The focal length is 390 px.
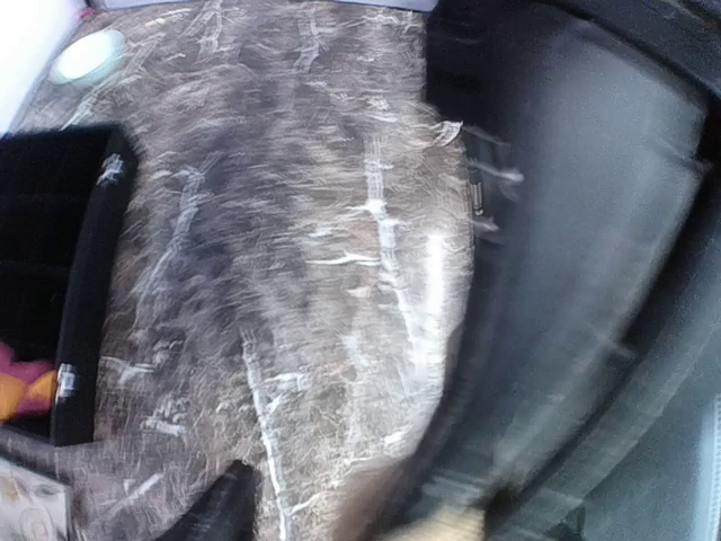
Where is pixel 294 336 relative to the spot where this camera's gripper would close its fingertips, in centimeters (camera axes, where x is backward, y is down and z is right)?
(-29.4, 1.1, -6.0)

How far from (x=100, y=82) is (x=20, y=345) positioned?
0.410 meters

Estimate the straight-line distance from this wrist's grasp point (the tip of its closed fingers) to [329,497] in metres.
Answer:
0.299

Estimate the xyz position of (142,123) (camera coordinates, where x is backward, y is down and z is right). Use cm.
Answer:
(-45.3, -20.4, -28.8)

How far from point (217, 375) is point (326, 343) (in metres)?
0.116

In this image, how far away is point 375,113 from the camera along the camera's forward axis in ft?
1.601

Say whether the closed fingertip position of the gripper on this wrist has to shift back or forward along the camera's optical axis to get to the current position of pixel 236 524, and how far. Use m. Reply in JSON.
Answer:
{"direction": "back", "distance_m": 0.020}

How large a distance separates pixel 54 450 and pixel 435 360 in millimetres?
442

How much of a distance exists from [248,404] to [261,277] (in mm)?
132

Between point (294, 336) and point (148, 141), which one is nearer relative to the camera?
point (294, 336)

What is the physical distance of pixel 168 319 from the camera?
0.377 metres

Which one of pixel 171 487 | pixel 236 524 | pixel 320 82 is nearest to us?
pixel 236 524

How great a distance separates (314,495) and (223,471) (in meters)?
0.093

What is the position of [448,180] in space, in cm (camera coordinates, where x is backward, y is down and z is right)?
(-46.4, -11.3, 12.2)

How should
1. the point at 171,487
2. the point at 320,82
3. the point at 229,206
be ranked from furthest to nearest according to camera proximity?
the point at 320,82 > the point at 229,206 > the point at 171,487

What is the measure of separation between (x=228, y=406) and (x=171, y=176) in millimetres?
279

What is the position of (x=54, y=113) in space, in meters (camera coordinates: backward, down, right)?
(-0.450, -0.251, -0.469)

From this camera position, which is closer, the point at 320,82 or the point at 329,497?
the point at 329,497

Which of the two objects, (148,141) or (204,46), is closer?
(148,141)

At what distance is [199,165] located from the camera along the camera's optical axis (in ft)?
1.439

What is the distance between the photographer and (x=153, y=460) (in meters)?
0.329

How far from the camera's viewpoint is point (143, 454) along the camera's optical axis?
32.9cm

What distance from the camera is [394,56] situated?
20.91 inches

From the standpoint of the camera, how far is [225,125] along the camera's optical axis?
0.460m

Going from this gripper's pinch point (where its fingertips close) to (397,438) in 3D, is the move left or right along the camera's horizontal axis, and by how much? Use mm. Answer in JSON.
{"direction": "right", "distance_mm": 44}

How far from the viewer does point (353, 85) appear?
50.1cm

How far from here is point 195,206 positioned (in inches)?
16.56
